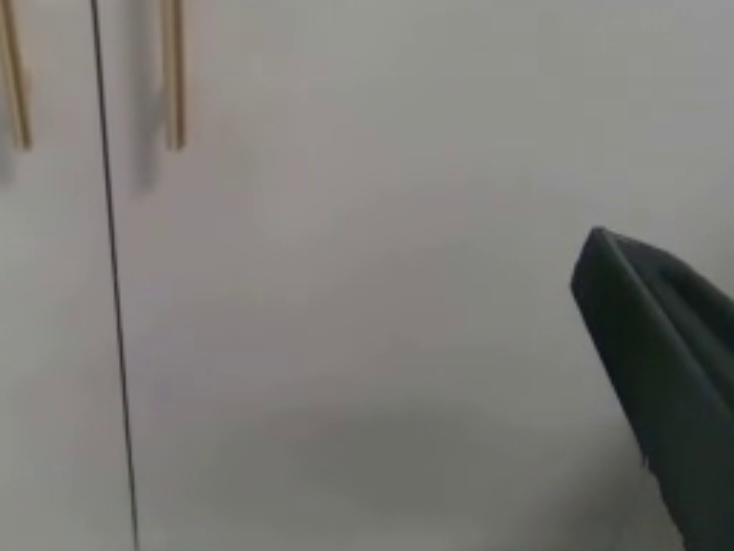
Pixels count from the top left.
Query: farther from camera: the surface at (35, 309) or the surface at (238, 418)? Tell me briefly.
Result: The surface at (238, 418), I'd say.
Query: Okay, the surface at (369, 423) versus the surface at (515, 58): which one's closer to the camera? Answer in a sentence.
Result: The nearer one is the surface at (515, 58).
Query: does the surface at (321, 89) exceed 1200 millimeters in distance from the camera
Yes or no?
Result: no
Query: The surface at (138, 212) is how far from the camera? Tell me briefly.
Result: 520 millimeters, roughly.
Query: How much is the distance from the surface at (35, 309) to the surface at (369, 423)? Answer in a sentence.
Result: The distance is about 254 millimeters.
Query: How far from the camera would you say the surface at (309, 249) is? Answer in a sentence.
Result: The depth is 559 millimeters.
